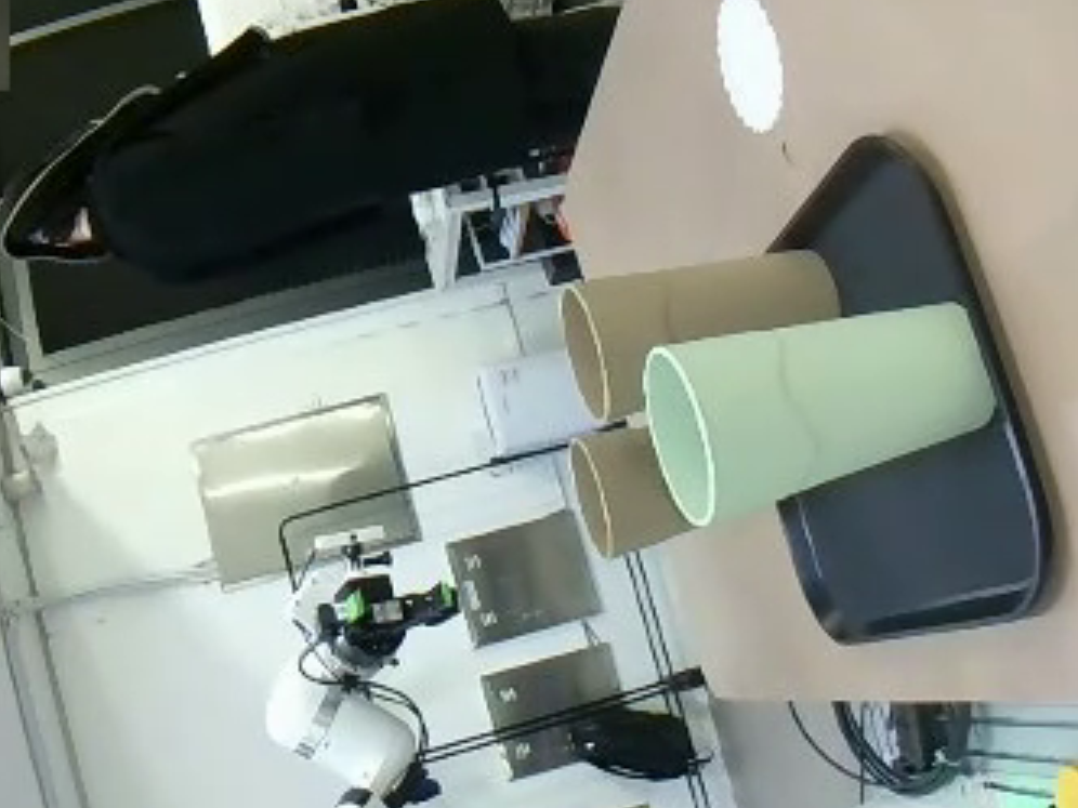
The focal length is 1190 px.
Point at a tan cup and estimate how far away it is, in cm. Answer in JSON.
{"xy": [625, 316], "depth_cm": 65.4}
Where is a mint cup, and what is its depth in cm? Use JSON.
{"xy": [767, 413], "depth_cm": 51.1}
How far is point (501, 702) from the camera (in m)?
4.196
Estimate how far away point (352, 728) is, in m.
1.283
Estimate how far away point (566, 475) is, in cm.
439.6
